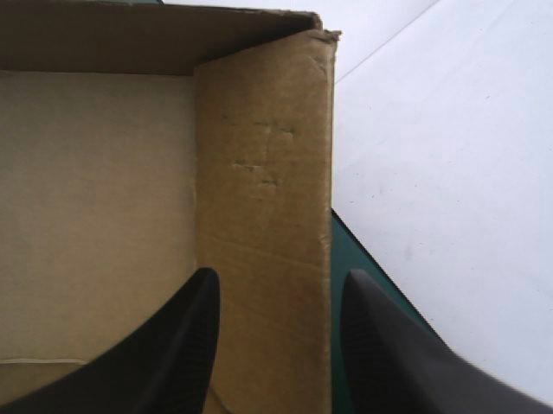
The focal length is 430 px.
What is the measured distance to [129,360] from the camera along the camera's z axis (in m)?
0.075

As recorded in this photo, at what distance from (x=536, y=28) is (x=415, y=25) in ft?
0.267

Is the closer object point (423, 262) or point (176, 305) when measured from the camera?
point (176, 305)

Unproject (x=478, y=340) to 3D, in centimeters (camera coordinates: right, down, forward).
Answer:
(13.5, 8.9, 29.3)

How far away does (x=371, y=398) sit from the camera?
92mm

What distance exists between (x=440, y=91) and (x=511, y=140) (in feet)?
0.190

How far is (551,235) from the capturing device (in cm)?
29.0

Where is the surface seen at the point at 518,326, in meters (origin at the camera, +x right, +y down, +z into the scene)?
(0.162, 0.080, 0.293)

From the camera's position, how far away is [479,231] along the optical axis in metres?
0.290

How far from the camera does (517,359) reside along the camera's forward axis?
0.294m

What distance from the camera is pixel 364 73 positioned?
0.282m

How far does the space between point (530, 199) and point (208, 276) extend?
259mm

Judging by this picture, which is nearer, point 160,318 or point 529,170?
point 160,318

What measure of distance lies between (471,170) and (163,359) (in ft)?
0.870

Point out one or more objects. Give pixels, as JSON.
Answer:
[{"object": "tray floor", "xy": [94, 200]}]

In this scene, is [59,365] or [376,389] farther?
[59,365]

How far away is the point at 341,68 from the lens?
0.919ft

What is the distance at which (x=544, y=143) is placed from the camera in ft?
0.943
